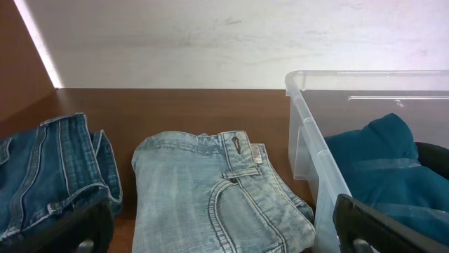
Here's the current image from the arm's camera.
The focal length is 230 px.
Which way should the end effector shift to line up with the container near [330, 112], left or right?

right

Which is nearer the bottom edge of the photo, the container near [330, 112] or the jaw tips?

the jaw tips

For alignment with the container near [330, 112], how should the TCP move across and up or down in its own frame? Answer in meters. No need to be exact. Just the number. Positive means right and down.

(0.17, 0.07)

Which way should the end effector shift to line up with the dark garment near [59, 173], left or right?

left

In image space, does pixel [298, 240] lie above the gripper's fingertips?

no

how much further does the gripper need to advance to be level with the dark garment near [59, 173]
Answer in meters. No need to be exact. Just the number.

0.16

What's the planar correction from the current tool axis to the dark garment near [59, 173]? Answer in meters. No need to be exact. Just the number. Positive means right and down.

(-0.21, 0.10)

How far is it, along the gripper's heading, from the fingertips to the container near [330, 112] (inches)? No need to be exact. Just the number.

10

